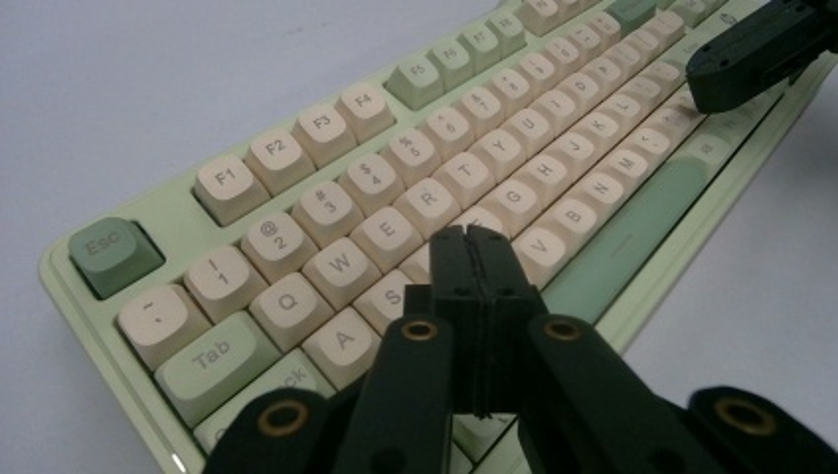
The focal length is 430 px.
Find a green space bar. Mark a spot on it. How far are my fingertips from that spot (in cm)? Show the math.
Where the fingertips would meet: pixel (458, 261), depth ~ 11.2 cm
Green space bar: pixel (580, 293), depth ~ 13.4 cm
Ahead = object depth - fingertip depth = 13.4 - 11.2 = 2.2 cm
Right of the fingertips ~ 4.0 cm
Down from the fingertips ~ 1.1 cm
Total distance = sqrt(ahead**2 + right**2 + down**2) = sqrt(2.2**2 + 4.0**2 + 1.1**2) = 4.7 cm
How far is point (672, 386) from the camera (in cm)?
14.7
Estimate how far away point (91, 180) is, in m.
0.177
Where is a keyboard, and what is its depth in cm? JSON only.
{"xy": [528, 133], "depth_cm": 16.7}
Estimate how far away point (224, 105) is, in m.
0.208
